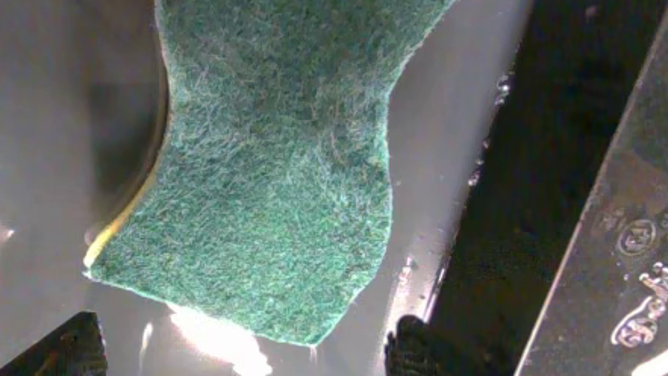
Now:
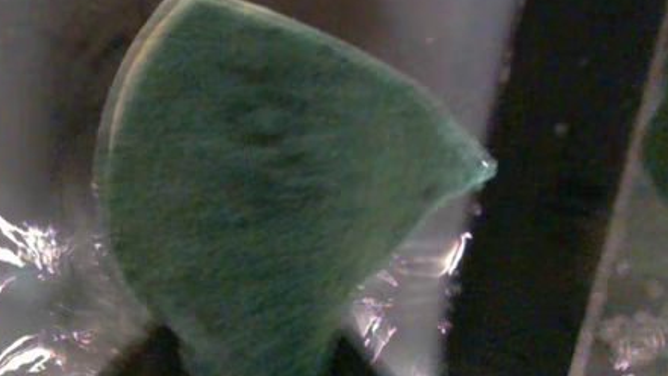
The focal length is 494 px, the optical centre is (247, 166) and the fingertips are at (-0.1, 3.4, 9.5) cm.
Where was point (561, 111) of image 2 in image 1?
out of view
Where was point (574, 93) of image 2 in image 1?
out of view
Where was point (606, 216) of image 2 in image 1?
[625, 100]
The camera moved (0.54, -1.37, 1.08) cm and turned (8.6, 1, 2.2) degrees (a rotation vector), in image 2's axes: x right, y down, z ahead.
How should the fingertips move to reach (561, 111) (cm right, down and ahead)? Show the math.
Same point in image 1: out of view, so can't triangulate
Depth ≈ 12.2 cm
Right of the camera = (x − centre x) × depth / focal length = (561 − 247) × 12.2 / 494 = 7.8 cm
Down from the camera = (y − centre y) × depth / focal length = (111 − 166) × 12.2 / 494 = -1.4 cm
Offset = (right, down, depth) − fingertips = (7.8, -1.4, 12.2) − (-0.1, 3.4, 9.5) = (7.9, -4.8, 2.7) cm
Between the fingers? no
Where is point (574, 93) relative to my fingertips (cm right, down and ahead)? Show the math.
Same point in image 1: out of view, so can't triangulate
Depth ≈ 11.9 cm
Right of the camera = (x − centre x) × depth / focal length = (574 − 247) × 11.9 / 494 = 7.9 cm
Down from the camera = (y − centre y) × depth / focal length = (93 − 166) × 11.9 / 494 = -1.8 cm
Offset = (right, down, depth) − fingertips = (7.9, -1.8, 11.9) − (-0.1, 3.4, 9.5) = (8.0, -5.2, 2.4) cm
Between the fingers? no
